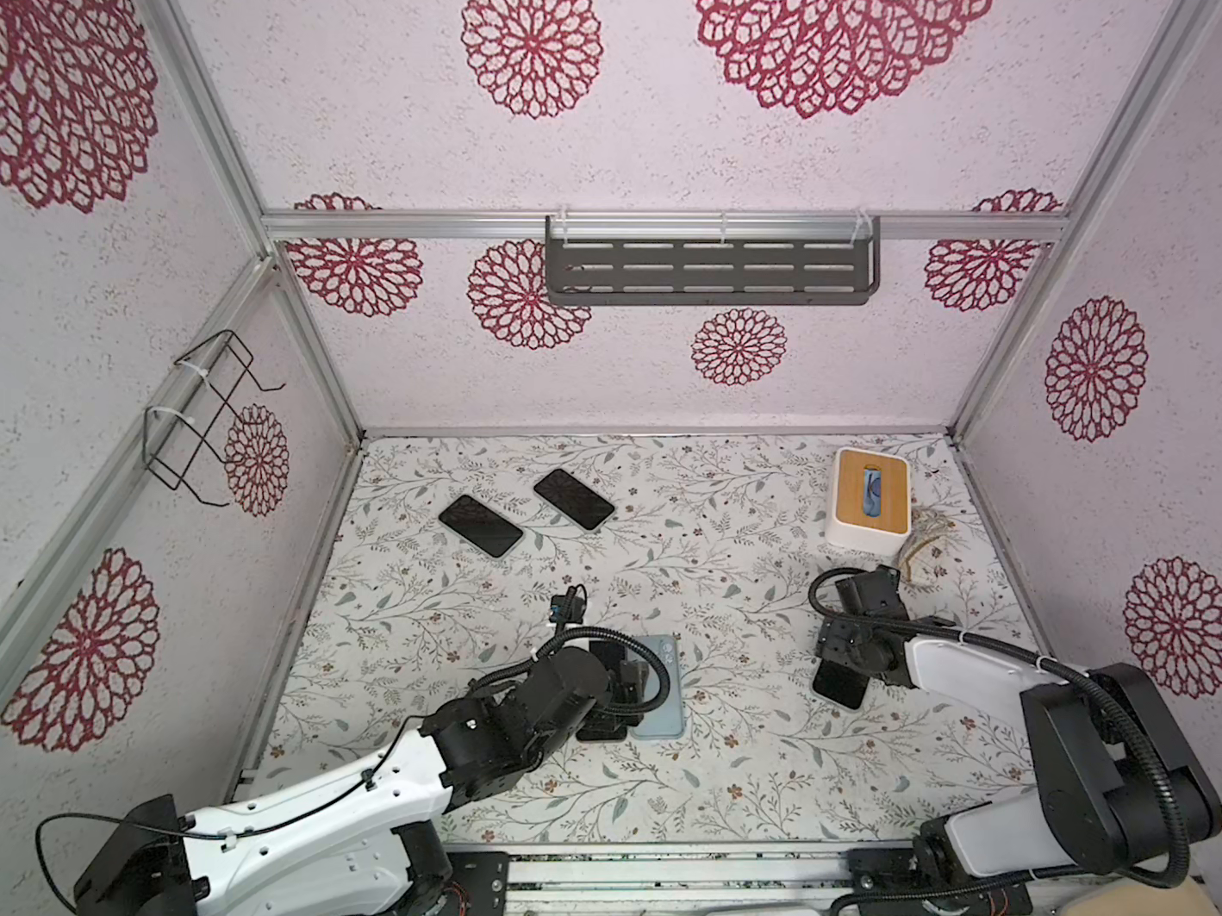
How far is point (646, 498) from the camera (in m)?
1.14
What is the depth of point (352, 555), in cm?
105.9
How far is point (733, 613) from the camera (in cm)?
99.7
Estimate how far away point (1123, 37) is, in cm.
78.2
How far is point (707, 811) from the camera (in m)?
0.81
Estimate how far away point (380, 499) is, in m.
1.14
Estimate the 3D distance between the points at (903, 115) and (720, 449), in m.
0.59
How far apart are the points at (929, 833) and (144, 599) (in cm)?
92.3
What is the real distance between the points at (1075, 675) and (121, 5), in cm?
114.7
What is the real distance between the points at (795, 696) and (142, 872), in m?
0.74
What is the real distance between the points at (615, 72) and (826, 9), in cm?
25.7
